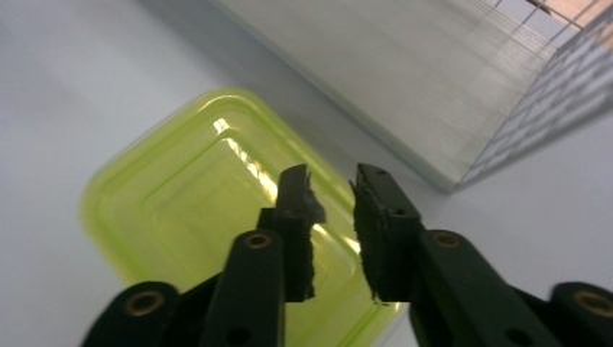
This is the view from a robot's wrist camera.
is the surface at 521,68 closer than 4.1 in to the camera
nope
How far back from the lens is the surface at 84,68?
9.5 in
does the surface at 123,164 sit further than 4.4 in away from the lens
yep
